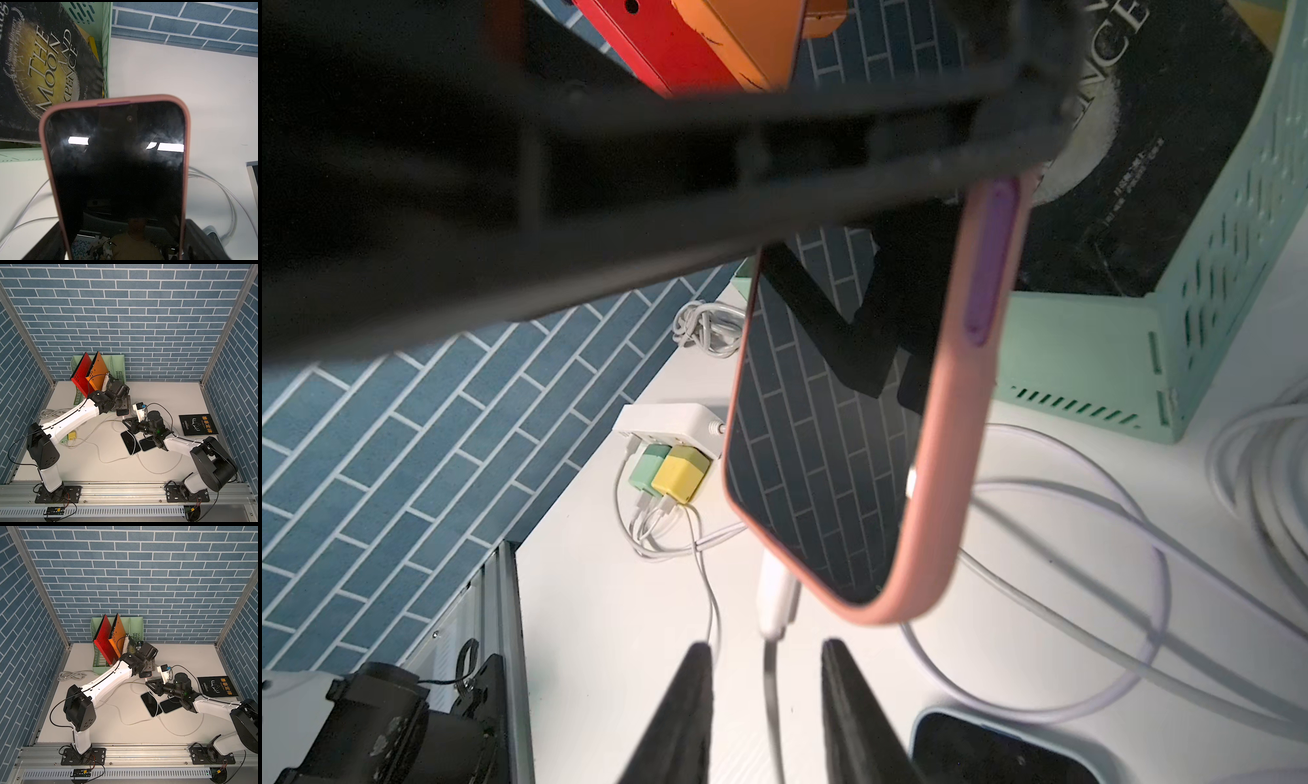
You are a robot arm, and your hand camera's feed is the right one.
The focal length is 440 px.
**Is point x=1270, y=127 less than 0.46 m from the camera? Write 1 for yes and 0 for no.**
1

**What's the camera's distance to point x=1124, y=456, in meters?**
0.230 m.

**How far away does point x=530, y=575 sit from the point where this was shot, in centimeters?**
50.8 cm.

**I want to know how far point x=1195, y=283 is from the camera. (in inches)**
7.3 in.

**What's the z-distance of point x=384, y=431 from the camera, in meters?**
0.495 m.

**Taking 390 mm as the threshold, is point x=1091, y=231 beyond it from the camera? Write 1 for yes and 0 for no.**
0

